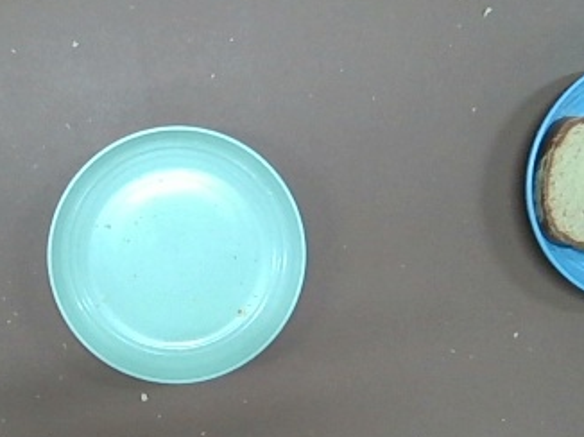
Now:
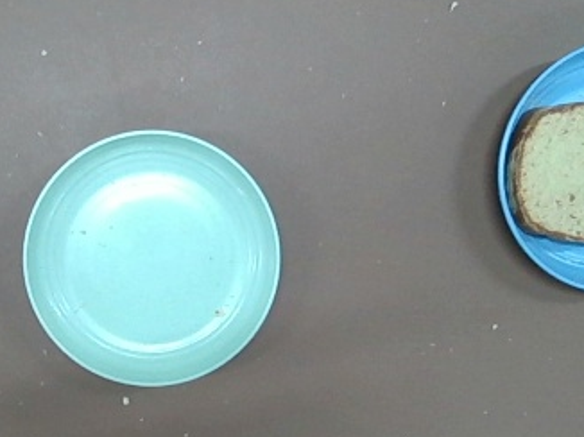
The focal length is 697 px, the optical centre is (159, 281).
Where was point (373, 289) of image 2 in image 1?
[396, 293]
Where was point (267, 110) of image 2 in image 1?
[297, 110]
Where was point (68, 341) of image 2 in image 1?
[90, 335]
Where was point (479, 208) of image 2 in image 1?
[504, 216]
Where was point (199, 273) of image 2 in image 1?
[223, 271]
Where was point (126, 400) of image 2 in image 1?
[144, 396]
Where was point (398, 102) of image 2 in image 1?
[428, 107]
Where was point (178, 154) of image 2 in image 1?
[206, 151]
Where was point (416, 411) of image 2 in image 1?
[434, 416]
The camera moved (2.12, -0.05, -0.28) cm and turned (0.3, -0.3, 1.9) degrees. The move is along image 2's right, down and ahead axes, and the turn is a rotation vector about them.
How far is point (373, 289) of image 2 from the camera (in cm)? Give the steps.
Match in image 1: (396, 293)
Lens distortion: small
Without the rotation = (396, 293) rotated by (-0.3, 0.3, -1.9) degrees = (400, 289)
Disparity in x = 400 − 373 = 27 px
Pixels from centre = 400 − 159 = 241 px
Depth = (focal length × move right − pixels from centre × move ahead) ÷ disparity = (697 × 2.12 − 241 × (-0.28)) ÷ 27 = (1477.64 − (-67.48)) ÷ 27 = 1545.12 ÷ 27 = 57.2 cm
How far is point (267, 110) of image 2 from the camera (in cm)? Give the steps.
Match in image 1: (297, 110)
Lens distortion: small
Without the rotation = (297, 110) rotated by (-0.3, 0.3, -1.9) degrees = (295, 109)
Disparity in x = 295 − 267 = 28 px
Pixels from centre = 295 − 159 = 136 px
Depth = (focal length × move right − pixels from centre × move ahead) ÷ disparity = (697 × 2.12 − 136 × (-0.28)) ÷ 28 = (1477.64 − (-38.08)) ÷ 28 = 1515.72 ÷ 28 = 54.1 cm
